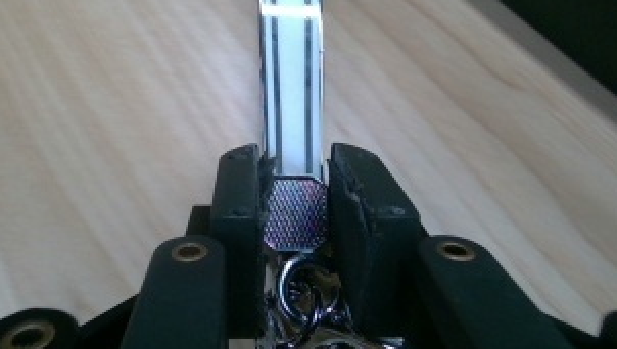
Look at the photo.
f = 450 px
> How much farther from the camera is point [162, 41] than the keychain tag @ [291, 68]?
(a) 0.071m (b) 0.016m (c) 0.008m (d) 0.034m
(d)
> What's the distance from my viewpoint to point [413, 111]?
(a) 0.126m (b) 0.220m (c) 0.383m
(a)
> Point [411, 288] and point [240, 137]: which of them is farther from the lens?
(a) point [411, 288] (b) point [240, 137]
(b)
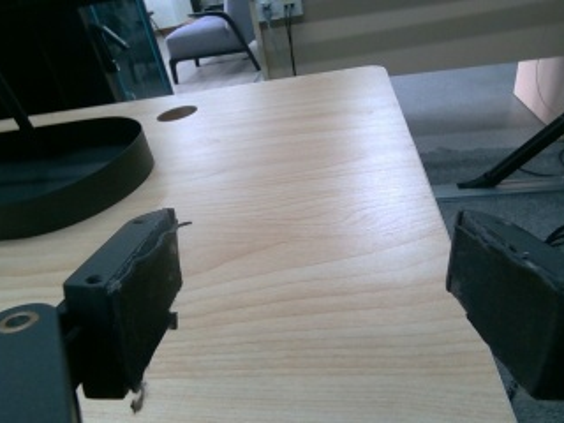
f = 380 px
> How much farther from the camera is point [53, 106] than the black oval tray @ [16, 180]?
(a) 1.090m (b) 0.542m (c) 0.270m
(a)
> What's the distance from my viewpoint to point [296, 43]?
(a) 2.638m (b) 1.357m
(b)
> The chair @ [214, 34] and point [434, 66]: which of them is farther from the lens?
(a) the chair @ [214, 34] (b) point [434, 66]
(a)
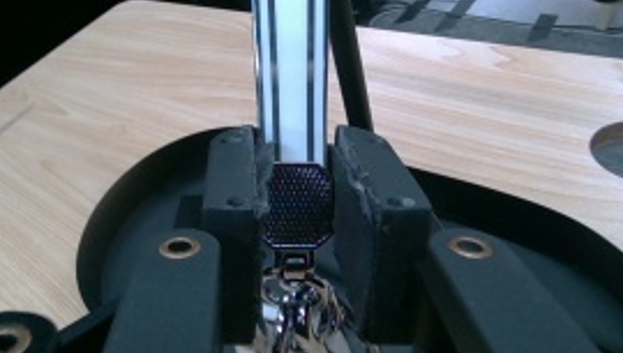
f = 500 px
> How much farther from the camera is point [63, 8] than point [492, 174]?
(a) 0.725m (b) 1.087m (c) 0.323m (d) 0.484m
(d)
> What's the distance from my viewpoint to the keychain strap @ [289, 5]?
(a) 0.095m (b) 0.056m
(a)
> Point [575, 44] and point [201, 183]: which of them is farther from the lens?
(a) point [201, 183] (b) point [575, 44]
(b)
